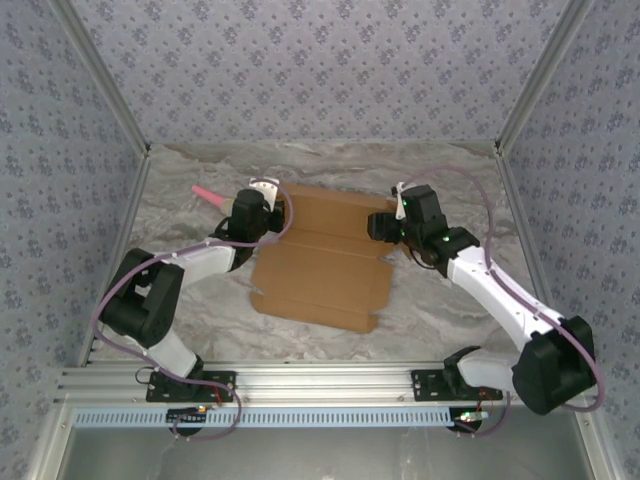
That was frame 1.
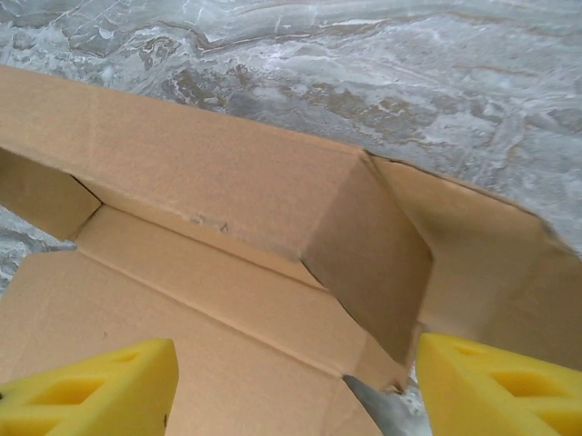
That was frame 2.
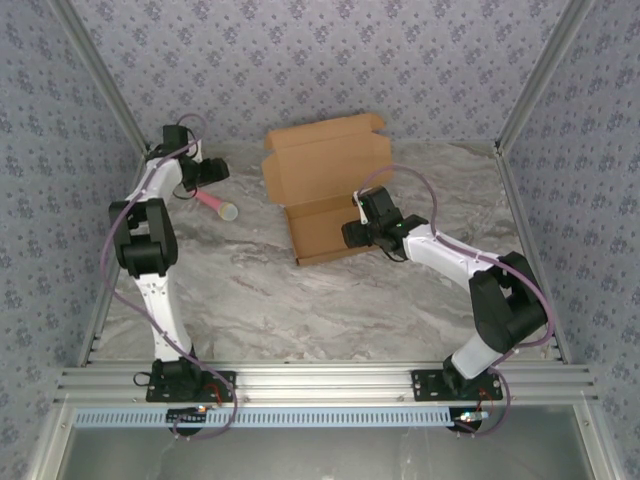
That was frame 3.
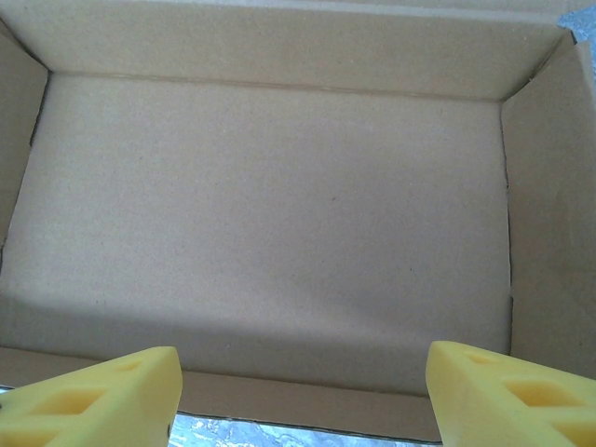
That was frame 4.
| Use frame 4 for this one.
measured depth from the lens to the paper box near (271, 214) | 19.6 centimeters. |
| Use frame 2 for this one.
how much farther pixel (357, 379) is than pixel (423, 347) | 14.8 centimeters. |
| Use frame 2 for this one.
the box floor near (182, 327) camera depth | 27.7 centimeters. |
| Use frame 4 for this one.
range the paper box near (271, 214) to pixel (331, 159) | 4.5 centimeters. |
